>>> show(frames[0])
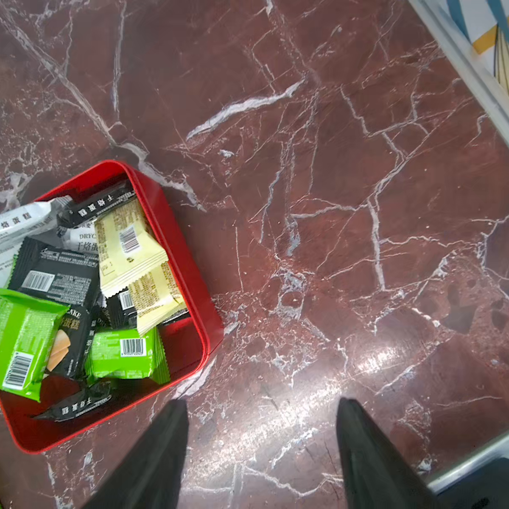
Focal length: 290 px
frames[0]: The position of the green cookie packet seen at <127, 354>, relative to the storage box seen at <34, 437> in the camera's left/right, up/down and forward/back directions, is 8 centimetres right, 7 centimetres up and 1 centimetre forward.
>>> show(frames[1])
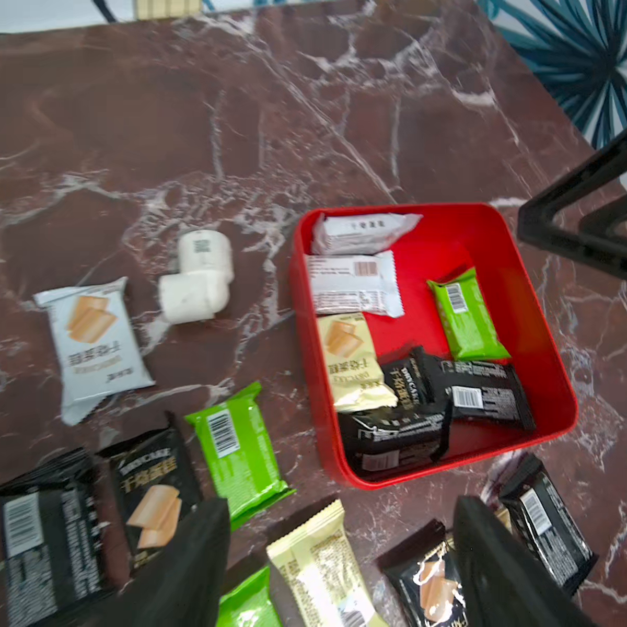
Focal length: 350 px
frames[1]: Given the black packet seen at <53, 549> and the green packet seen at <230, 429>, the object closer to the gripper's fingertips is the green packet.
